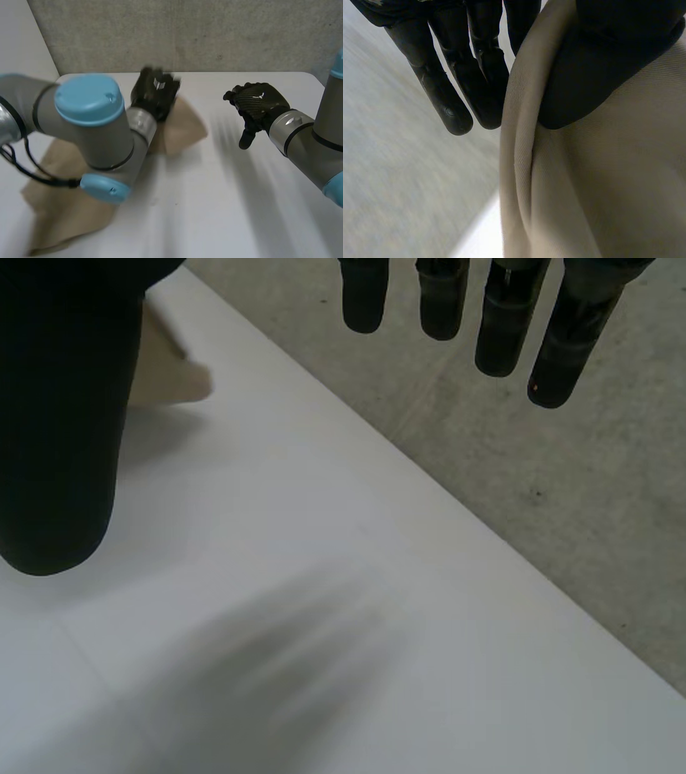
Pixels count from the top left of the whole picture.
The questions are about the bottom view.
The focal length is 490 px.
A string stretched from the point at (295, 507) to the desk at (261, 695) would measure 21.1 cm.
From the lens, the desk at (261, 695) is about 34.4 cm away.
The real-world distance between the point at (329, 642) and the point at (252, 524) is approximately 13.4 cm.
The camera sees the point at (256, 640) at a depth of 37.3 cm.
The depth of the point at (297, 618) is 40.6 cm.
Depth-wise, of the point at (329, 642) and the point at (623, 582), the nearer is the point at (329, 642).
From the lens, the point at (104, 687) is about 29.6 cm away.
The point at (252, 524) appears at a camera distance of 46.1 cm.
